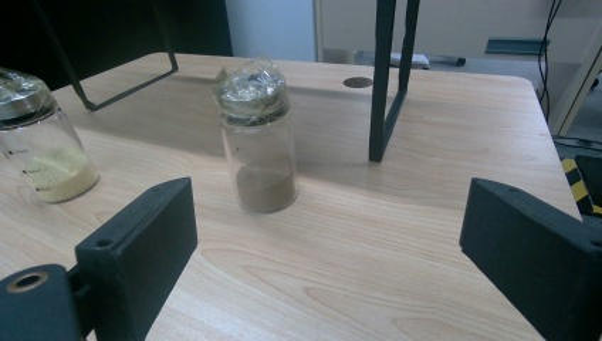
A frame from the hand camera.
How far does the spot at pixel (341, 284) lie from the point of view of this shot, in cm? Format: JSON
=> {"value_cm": 25.2}
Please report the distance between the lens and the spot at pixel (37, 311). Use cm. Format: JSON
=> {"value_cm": 4.7}
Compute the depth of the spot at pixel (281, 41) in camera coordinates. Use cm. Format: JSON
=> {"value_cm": 166.2}
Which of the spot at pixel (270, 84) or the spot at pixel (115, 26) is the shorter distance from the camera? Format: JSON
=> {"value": "spot at pixel (270, 84)"}
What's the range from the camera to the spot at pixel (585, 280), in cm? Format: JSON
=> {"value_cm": 6.1}
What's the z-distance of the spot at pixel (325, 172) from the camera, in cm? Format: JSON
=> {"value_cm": 38.1}
